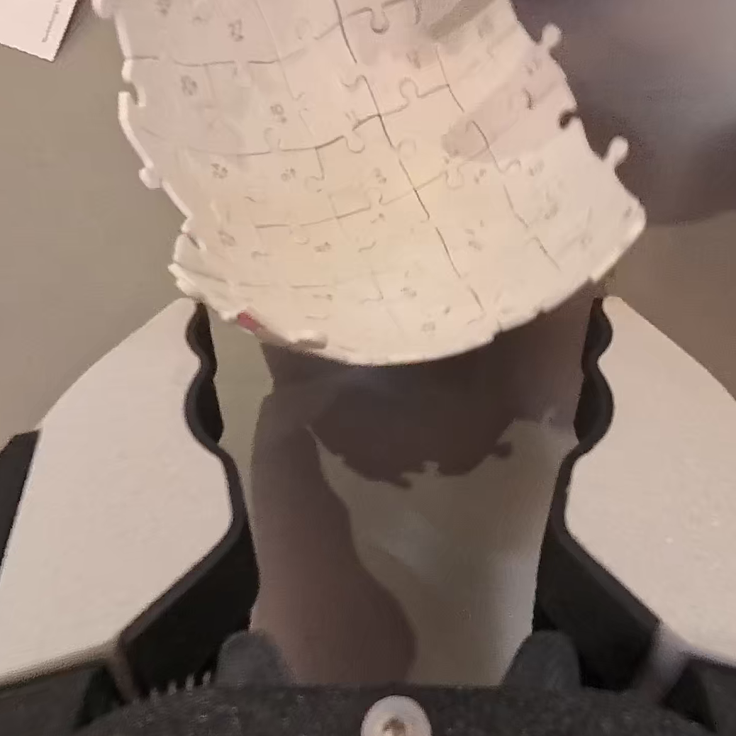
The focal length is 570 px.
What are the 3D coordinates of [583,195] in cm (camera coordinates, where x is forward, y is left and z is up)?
(13.6, -5.4, 4.3)

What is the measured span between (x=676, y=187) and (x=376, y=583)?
163mm

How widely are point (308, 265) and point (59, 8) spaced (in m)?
0.148

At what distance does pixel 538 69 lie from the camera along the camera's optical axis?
0.504ft

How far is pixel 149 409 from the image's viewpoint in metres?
0.093

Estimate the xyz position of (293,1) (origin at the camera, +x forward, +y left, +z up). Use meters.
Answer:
(0.151, 0.020, 0.100)

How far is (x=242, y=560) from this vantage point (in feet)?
0.246

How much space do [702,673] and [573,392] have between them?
4.92 inches

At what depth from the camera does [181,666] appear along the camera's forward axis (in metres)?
0.071

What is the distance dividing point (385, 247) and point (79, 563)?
11.9 cm

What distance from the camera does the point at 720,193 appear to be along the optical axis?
185mm

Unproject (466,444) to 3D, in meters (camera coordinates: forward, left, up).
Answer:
(0.175, -0.031, -0.023)

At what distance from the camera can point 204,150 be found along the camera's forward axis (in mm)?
151

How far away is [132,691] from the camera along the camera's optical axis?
66 millimetres

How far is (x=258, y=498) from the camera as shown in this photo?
176 millimetres

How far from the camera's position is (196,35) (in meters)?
0.146
